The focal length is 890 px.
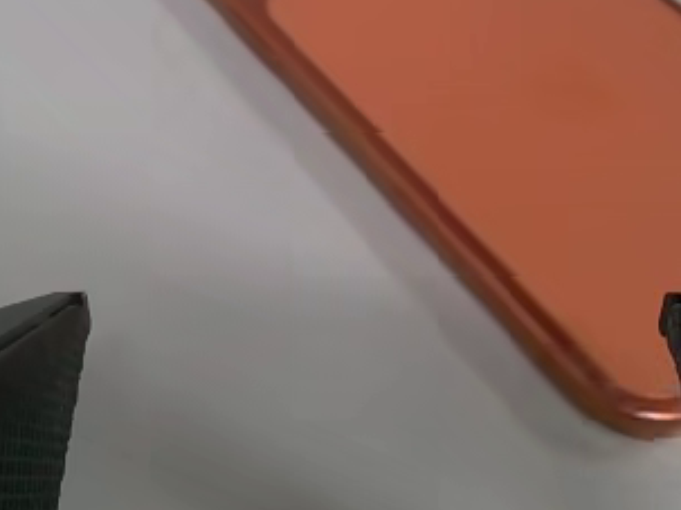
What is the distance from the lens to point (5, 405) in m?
0.074

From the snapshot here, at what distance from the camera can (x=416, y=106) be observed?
6.51 inches

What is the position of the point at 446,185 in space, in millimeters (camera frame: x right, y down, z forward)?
(18, -12, 154)

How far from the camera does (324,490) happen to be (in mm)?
130

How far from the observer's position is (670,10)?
185 mm

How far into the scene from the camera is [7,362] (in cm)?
7.6

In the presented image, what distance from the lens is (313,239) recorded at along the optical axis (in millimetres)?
162

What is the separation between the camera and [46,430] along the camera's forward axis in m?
0.087

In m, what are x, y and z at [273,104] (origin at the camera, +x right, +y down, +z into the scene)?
(-0.014, -0.031, 0.184)

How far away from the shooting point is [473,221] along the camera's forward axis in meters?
0.150

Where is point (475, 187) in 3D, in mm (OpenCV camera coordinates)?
(23, -12, 154)

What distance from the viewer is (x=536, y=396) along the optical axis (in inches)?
5.70
